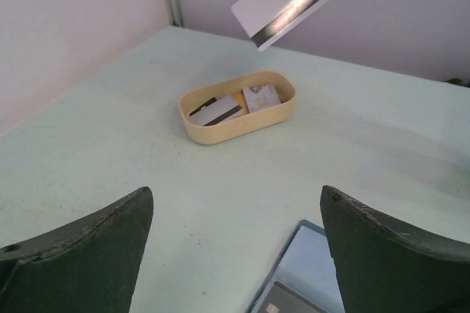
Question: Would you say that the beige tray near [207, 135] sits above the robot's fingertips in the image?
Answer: Yes.

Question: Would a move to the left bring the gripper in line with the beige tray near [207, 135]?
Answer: yes

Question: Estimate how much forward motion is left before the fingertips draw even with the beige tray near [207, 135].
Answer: The beige tray near [207, 135] lies ahead of the gripper tips, along the gripper axis, by 8.6 in.

